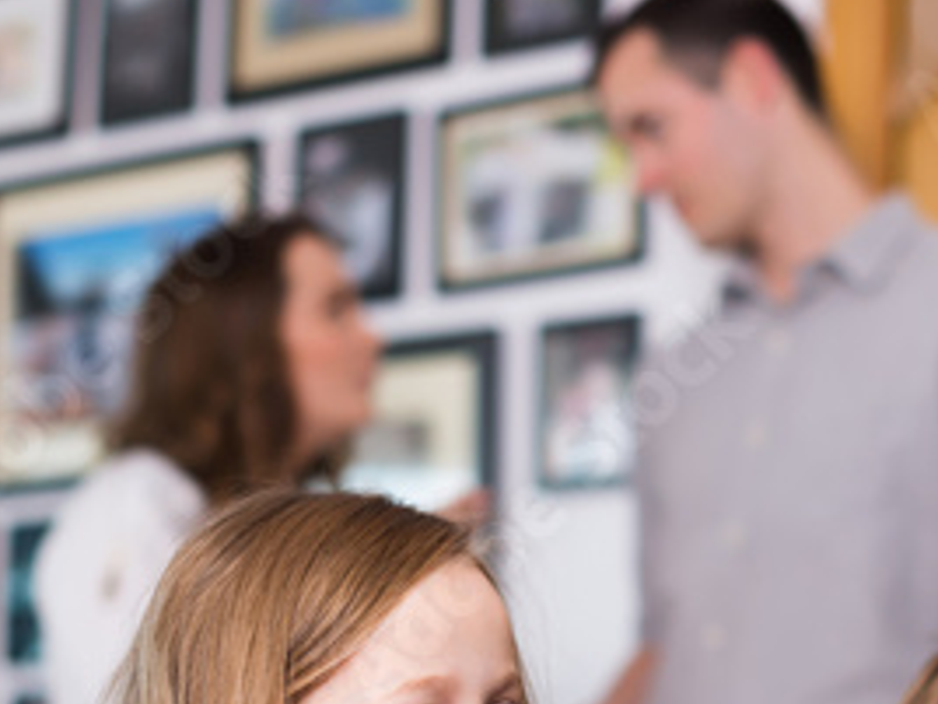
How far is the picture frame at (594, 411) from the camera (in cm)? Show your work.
Opposite edges: (592, 319), (588, 487)
Physical size ~ 23.5 cm
Apparent size = sqrt((592 - 588)**2 + (487 - 319)**2) = 168 px
Focal length ~ 2100 px
Depth = focal length * physical size / apparent size = 2100 * 23.5 / 168 = 293.8 cm
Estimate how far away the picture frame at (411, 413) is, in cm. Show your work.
Opposite edges: (428, 340), (428, 509)
Physical size ~ 24.8 cm
Apparent size = 509 - 340 = 169 px
Depth = focal length * physical size / apparent size = 2100 * 24.8 / 169 = 308.2 cm
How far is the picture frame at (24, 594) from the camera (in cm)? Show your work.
Opposite edges: (29, 523), (22, 665)
Physical size ~ 23.4 cm
Apparent size = sqrt((29 - 22)**2 + (665 - 523)**2) = 142 px
Depth = focal length * physical size / apparent size = 2100 * 23.4 / 142 = 346.1 cm
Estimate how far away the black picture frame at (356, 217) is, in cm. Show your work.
Opposite edges: (371, 117), (366, 298)
Physical size ~ 27.2 cm
Apparent size = sqrt((371 - 366)**2 + (298 - 117)**2) = 181 px
Depth = focal length * physical size / apparent size = 2100 * 27.2 / 181 = 315.6 cm
